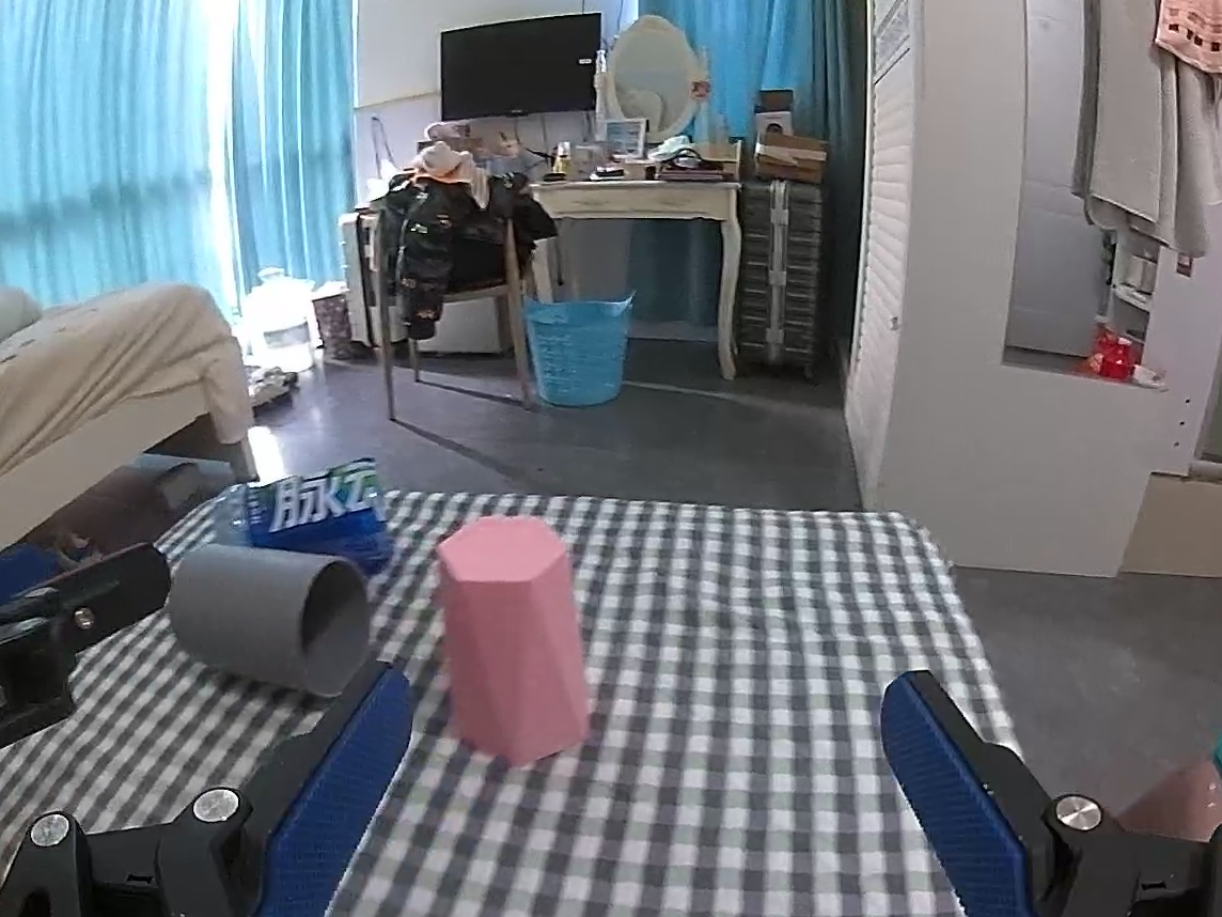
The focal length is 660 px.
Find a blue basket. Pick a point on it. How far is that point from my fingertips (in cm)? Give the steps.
Where the fingertips would meet: at (652, 676), depth ≈ 12.9 cm
Blue basket: at (581, 335), depth ≈ 202.1 cm
Ahead = object depth − fingertip depth = 202.1 − 12.9 = 189.2 cm
Right of the fingertips ≈ -20.5 cm
Down from the fingertips ≈ -53.5 cm
Straight-line distance = √(ahead² + right² + down²) = √(189.2² + (-20.5)² + (-53.5)²) = 197.7 cm
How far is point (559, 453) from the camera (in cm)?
182.4
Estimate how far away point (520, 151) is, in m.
2.544
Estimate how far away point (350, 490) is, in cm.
37.9
